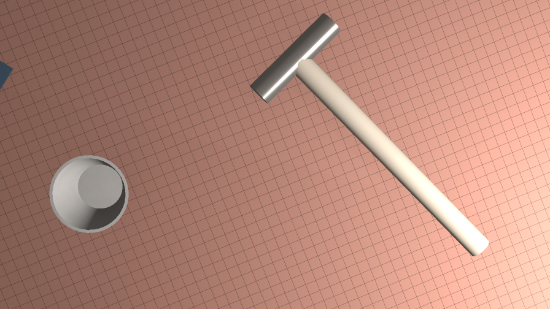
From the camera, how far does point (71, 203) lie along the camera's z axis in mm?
848

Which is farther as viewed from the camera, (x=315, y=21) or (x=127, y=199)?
(x=315, y=21)

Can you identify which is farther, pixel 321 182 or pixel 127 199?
pixel 321 182

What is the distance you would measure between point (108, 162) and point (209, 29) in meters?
0.188

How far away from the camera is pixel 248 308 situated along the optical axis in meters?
0.906

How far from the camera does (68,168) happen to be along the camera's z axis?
81.5 centimetres

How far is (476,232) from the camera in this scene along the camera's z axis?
2.944 feet

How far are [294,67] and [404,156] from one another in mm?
153

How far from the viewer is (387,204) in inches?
35.88

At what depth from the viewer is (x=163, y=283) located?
0.897 metres

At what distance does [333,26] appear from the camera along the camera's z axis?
0.870m

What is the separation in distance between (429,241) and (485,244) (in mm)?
61

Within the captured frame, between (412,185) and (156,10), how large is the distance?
1.093 ft

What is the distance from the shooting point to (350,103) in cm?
87.9

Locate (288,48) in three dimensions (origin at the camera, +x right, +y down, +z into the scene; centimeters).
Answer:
(1.4, -11.3, 87.7)

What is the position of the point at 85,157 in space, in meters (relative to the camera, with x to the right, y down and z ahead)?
(-0.184, 0.003, 0.801)

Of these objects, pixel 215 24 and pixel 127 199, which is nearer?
pixel 127 199
